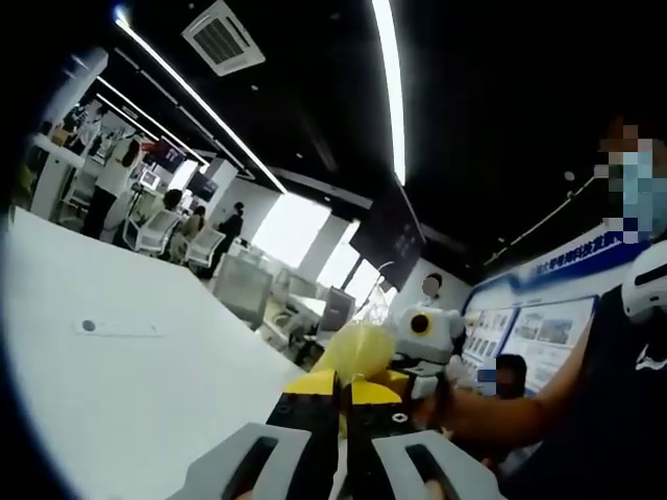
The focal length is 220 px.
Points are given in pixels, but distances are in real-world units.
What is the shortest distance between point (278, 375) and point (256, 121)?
3744 millimetres

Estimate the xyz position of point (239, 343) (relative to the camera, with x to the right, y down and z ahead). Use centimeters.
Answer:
(-36.9, 26.0, 68.3)

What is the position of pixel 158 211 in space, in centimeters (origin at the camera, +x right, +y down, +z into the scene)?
(-190.1, -58.9, 160.8)

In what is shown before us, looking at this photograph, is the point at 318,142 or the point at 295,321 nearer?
the point at 295,321

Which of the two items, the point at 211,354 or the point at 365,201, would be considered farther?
the point at 365,201

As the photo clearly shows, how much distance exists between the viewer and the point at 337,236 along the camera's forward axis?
4.655 m

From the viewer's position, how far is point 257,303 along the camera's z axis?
1483 millimetres

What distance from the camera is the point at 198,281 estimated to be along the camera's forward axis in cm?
93.6

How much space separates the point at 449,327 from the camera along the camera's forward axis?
0.235 m

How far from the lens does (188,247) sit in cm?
223.5

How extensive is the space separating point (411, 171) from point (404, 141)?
2.942 ft

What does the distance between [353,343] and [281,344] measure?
147.0 cm

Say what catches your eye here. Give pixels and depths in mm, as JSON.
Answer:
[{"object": "yellow bag", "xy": [360, 349], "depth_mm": 118}]

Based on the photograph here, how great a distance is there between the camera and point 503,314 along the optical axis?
2.078 metres

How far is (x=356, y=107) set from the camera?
194.0 centimetres

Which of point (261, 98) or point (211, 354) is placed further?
point (261, 98)

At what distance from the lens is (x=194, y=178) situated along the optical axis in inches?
99.55

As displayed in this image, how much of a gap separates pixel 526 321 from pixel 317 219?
4.319 m
